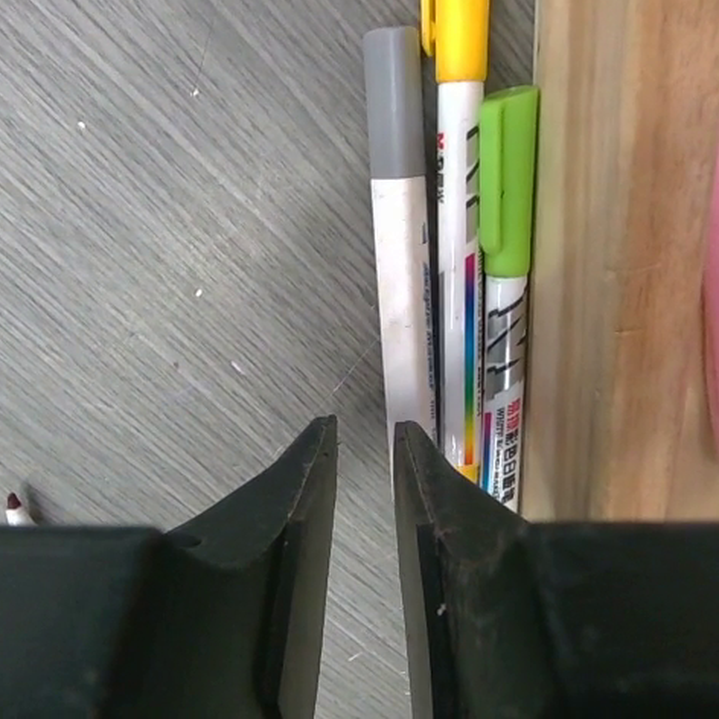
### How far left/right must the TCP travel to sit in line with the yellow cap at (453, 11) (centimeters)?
1.9 cm to the right to line up with the yellow cap at (453, 11).

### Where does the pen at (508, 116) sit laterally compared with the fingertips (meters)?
Roughly 0.031 m to the right.

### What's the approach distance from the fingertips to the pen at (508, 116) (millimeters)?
38 mm forward.

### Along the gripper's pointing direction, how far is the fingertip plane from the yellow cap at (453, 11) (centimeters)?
Estimated 5.1 cm.

